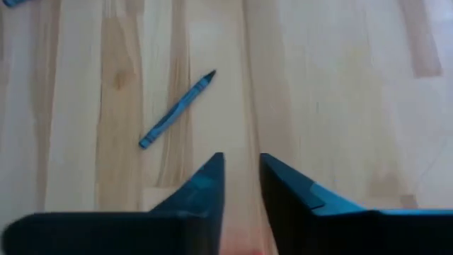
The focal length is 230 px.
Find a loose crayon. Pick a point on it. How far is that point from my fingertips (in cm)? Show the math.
Where the fingertips would meet: pixel (247, 166), depth ≈ 10.9 cm
Loose crayon: pixel (177, 110), depth ≈ 19.2 cm
Forward = object depth - fingertip depth = 19.2 - 10.9 = 8.3 cm
Right of the fingertips ≈ -5.0 cm
Down from the fingertips ≈ -3.3 cm
Straight-line distance = √(forward² + right² + down²) = √(8.3² + (-5.0)² + (-3.3)²) = 10.2 cm
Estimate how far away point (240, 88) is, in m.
0.193
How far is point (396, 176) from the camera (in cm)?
17.4
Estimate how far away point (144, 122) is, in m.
0.193
